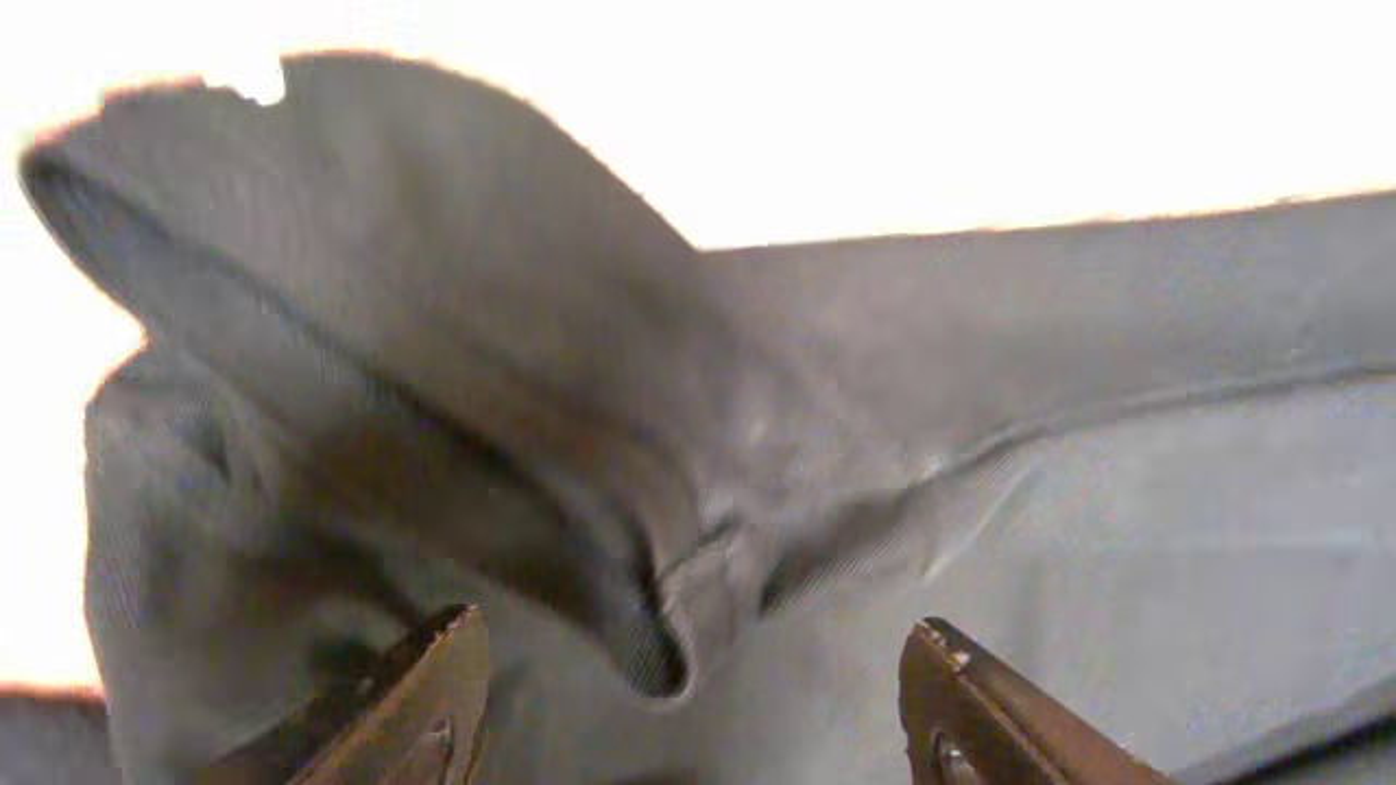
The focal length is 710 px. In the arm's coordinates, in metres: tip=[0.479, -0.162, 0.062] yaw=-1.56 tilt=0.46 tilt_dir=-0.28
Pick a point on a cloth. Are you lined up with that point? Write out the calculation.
Cloth: at (655, 587)
Spot straight below the gripper: (659, 543)
Error right in the image: about 0.000 m
Error up in the image: about -0.009 m
Image right, in the arm's axes = (cos(yaw), sin(yaw)) = (cos(-1.56), sin(-1.56)) = (0.011, -1.000)
Image up, in the arm's axes = (-sin(yaw), cos(yaw)) = (1.000, 0.011)
Move = error right * image right + error up * image up = 0.000 * (0.011, -1.000) + (-0.009) * (1.000, 0.011) = (-0.009, 0.000) m
Goal = tip + move = (0.479, -0.162) + (-0.009, 0.000) = (0.470, -0.162) m
Length of the move = sqrt((-0.009)^2 + 0.000^2) = 0.009 m
Lined up (within 0.02 m)? 0.009 < 0.02, so yes
